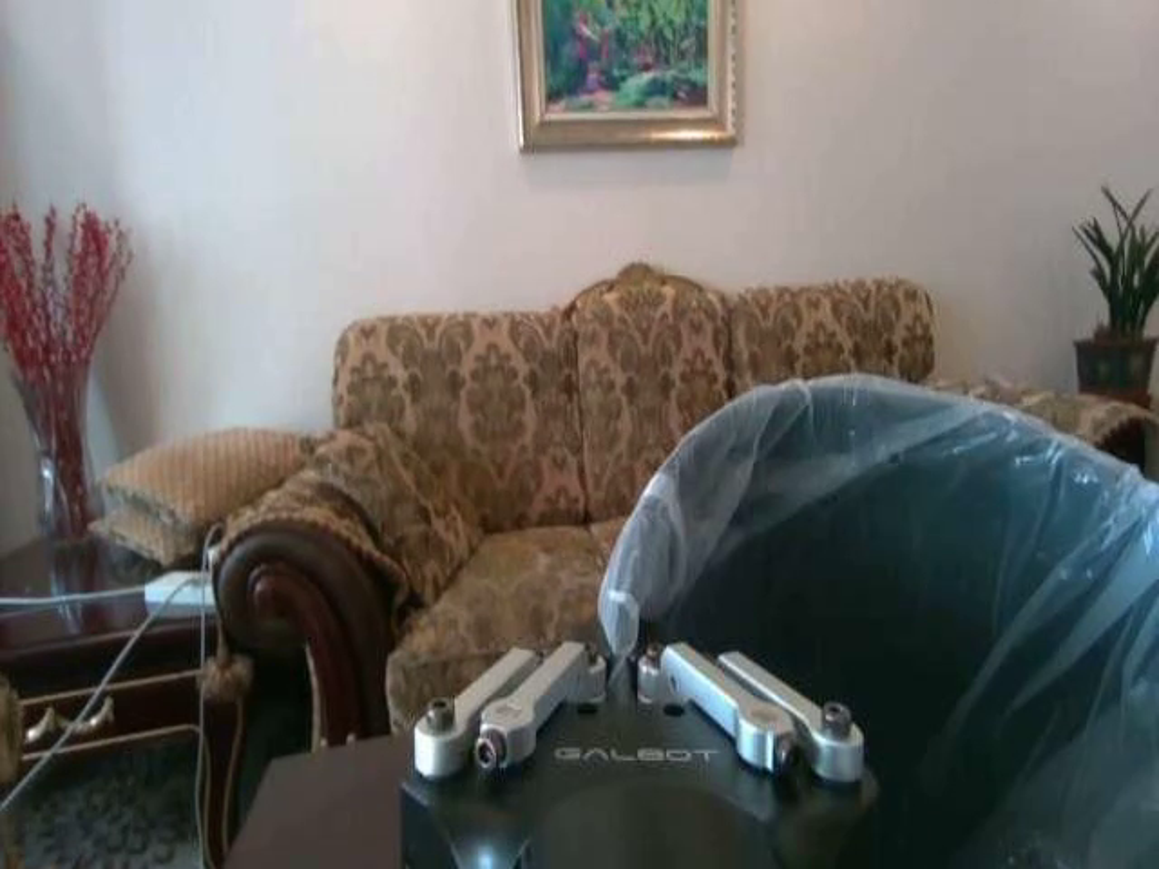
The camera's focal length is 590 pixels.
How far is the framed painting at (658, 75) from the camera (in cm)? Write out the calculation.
Actual size ≈ 78.8 cm
Opposite edges: (518, 75), (736, 75)
Size in the image = 736 - 518 = 218 px
Distance = focal length · actual size / size in the image = 590 · 78.8 / 218 = 213.3 cm
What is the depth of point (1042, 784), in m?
0.234
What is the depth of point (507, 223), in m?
2.087
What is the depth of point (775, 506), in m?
0.265
